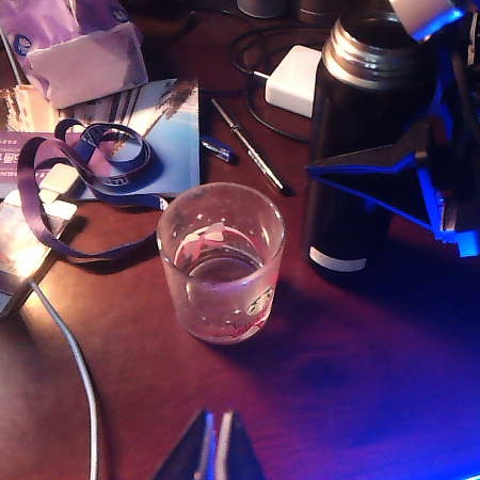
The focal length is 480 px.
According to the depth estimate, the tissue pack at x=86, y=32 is 42.7 cm from the camera.
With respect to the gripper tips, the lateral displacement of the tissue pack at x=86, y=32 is 15.1 cm left.
